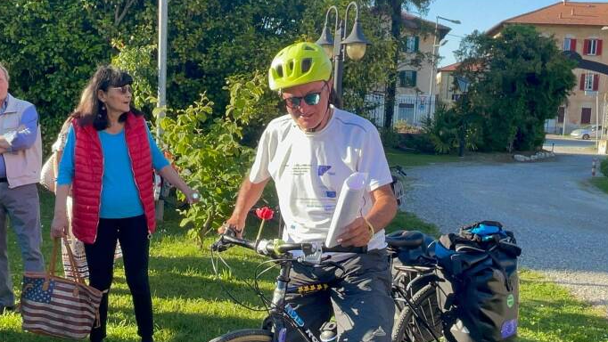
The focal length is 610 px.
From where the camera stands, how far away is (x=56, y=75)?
10947 millimetres

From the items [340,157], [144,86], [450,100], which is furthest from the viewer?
[450,100]

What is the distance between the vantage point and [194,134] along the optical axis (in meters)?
7.39

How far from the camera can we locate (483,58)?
28872 millimetres

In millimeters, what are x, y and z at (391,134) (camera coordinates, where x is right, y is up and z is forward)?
(4245, 1749, 29666)

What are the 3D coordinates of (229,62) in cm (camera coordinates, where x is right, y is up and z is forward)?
(-136, 198, 1113)

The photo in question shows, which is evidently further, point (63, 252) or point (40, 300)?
point (63, 252)

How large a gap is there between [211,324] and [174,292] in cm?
98

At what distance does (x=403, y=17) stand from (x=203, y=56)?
2431cm

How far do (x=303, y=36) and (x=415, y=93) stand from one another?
30875mm

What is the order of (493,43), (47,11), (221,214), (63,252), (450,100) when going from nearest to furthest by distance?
(63,252) → (221,214) → (47,11) → (493,43) → (450,100)

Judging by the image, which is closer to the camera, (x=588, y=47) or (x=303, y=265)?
(x=303, y=265)

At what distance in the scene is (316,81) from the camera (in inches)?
103

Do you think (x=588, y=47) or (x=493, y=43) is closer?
(x=493, y=43)

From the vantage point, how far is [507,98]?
28.6 m

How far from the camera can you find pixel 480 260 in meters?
3.09

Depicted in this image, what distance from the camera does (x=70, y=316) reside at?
12.4 ft

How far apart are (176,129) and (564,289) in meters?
4.92

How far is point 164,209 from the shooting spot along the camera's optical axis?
33.0 ft

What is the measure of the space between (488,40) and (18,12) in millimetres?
22888

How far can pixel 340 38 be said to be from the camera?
949 centimetres

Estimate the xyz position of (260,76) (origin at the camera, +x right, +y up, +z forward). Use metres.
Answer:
(-0.61, 1.33, 8.55)

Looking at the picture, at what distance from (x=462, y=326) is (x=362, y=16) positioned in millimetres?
10705
